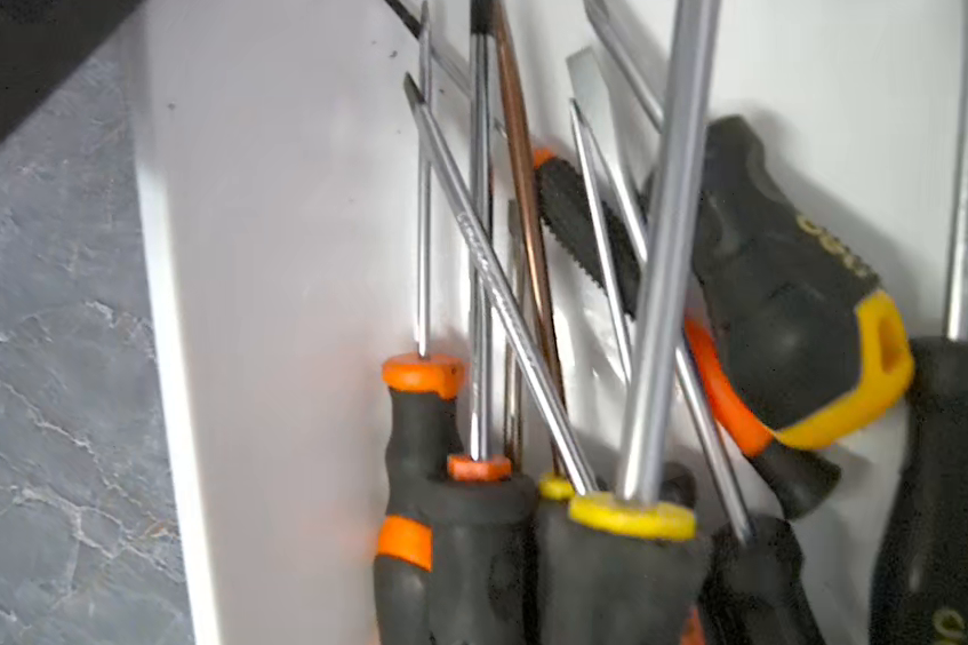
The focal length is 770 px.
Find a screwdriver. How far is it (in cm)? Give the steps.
Pixel: (804, 319)
Edge pixels: (710, 320), (842, 243)
Size in the image = √((842 - 710)² + (320 - 243)²) = 153 px
Physical size ≈ 2.7 cm
Distance = focal length × physical size / size in the image = 770 × 2.7 / 153 = 13.6 cm
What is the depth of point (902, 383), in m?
0.142
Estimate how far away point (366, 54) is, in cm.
16.2
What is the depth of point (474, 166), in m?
0.171
